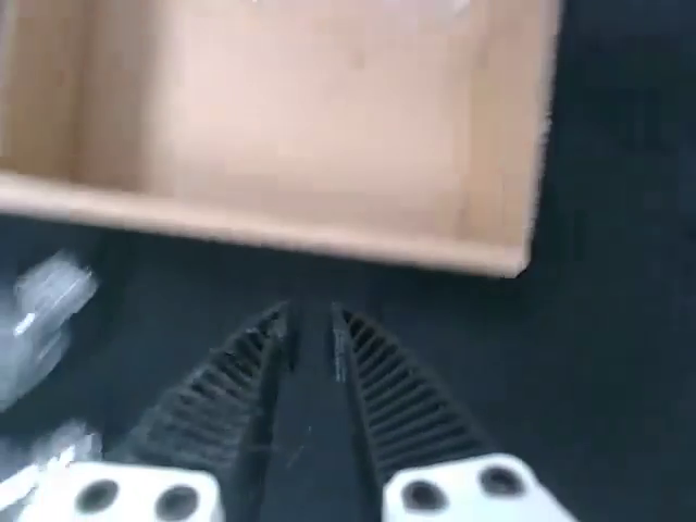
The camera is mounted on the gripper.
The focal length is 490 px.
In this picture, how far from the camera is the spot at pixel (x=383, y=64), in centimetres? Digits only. 19.0
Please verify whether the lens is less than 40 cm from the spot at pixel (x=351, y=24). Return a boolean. true
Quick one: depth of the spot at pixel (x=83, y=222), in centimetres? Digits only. 17.9
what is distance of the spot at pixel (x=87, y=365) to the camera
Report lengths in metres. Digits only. 0.182
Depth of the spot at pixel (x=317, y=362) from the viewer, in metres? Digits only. 0.195
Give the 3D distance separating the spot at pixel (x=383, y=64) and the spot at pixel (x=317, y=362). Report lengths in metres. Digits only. 0.118
